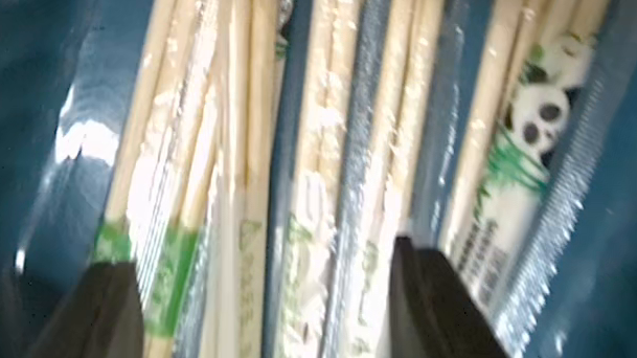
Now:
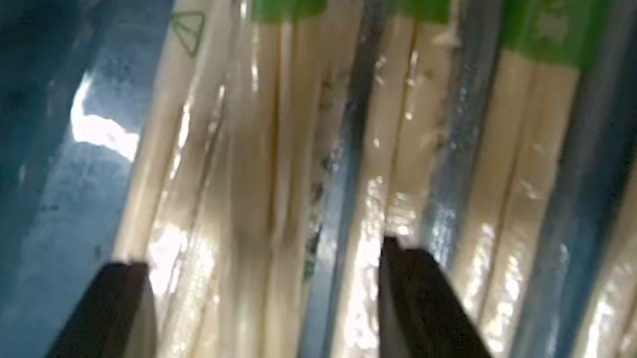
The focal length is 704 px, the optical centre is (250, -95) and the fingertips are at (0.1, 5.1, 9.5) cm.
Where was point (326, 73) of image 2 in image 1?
out of view
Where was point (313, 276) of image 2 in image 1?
[287, 52]
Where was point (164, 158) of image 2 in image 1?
out of view
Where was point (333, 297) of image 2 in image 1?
[300, 71]
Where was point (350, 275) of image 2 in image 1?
[313, 50]
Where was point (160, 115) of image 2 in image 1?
out of view
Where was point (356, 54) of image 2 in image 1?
out of view
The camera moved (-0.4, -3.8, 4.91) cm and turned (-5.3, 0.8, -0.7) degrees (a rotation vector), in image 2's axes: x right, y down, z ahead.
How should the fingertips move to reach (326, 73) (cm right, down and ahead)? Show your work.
Same point in image 1: out of view, so can't triangulate
Estimated depth ≈ 9.6 cm
Right of the camera ≈ 1.0 cm
Down from the camera ≈ 2.1 cm
From the fingertips = (right, down, depth) − fingertips = (1.0, 2.1, 9.6) − (0.1, 5.1, 9.5) = (0.9, -3.0, 0.1) cm
Between the fingers? no
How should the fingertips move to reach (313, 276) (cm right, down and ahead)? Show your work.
Same point in image 1: (287, 52)
Lens distortion: small
Corrected for the turn = (287, 52) rotated by (5.3, -0.8, 0.7) degrees = (275, -15)
Parallax in y = -15 − 276 = -291 px
Pixels from centre = -15 − (-95) = 80 px
Depth = (focal length × move down − pixels from centre × move ahead) / parallax = (704 × (-3.8) − 80 × 4.91) / (-291) = (-2675.2 − 392.8) / (-291) = -3068 / (-291) = 10.5 cm
Right of the camera ≈ 0.9 cm
Down from the camera ≈ 5.2 cm
From the fingertips = (right, down, depth) − fingertips = (0.9, 5.2, 10.5) − (0.1, 5.1, 9.5) = (0.8, 0.1, 1.0) cm
Between the fingers? maybe
